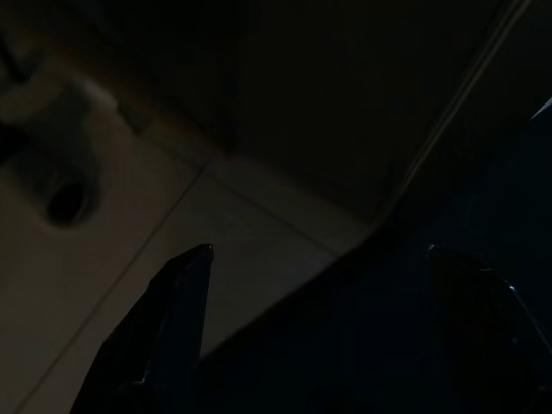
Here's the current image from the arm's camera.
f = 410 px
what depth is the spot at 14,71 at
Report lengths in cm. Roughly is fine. The spot at 14,71 sits about 90 cm away.
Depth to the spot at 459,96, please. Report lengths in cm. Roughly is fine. Looks like 35 cm.
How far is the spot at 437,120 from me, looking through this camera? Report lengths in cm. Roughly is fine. About 39 cm.
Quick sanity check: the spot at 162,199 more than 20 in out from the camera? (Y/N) Y
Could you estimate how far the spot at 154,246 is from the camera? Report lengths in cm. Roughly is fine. The spot at 154,246 sits about 76 cm away.
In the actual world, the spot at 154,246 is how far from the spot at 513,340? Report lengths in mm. roughly 736 mm
